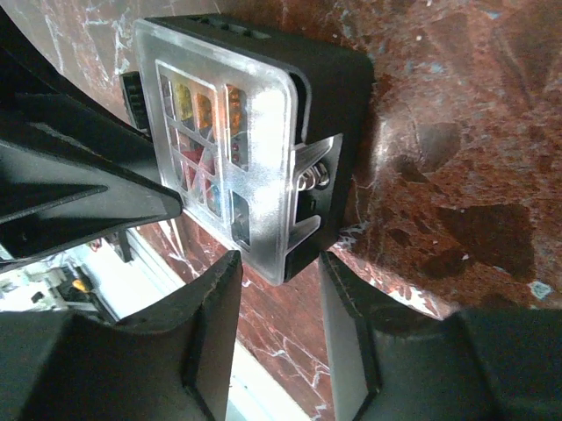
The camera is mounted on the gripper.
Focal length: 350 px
<question>Please identify which of the surface at <25, 259> and the surface at <223, 354> is nearest the camera.</question>
<answer>The surface at <223, 354>.</answer>
<question>If I'm looking through this camera, how far away is the surface at <512, 185>?</question>
<answer>Approx. 0.095 m.</answer>
<question>Is the surface at <503, 380> located more distant from the camera compared to the surface at <106, 130>?</question>
<answer>No.</answer>
<question>Depth of the surface at <204, 216> from the viewer?</question>
<answer>Approx. 0.161 m.</answer>
<question>distance from camera to the surface at <304, 196>?</question>
<answer>Approx. 0.129 m.</answer>
<question>need distance the surface at <223, 354> to the surface at <106, 130></question>
<answer>Approx. 0.127 m.</answer>
